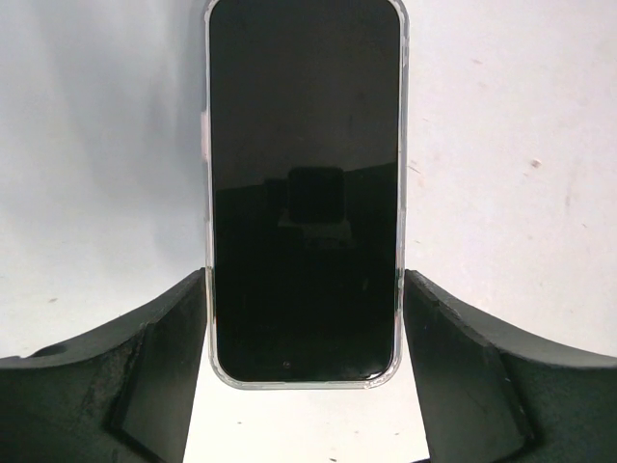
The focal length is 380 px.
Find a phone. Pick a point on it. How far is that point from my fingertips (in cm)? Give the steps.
Where the fingertips would meet: at (307, 279), depth ≈ 14.9 cm
Phone: at (305, 125), depth ≈ 13.4 cm
Ahead = object depth - fingertip depth = 13.4 - 14.9 = -1.5 cm
Right of the fingertips ≈ -0.1 cm
Down from the fingertips ≈ -5.6 cm
Straight-line distance = sqrt(ahead^2 + right^2 + down^2) = sqrt((-1.5)^2 + (-0.1)^2 + (-5.6)^2) = 5.8 cm
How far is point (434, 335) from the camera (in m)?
0.107
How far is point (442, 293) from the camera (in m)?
0.114
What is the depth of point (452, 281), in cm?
23.1
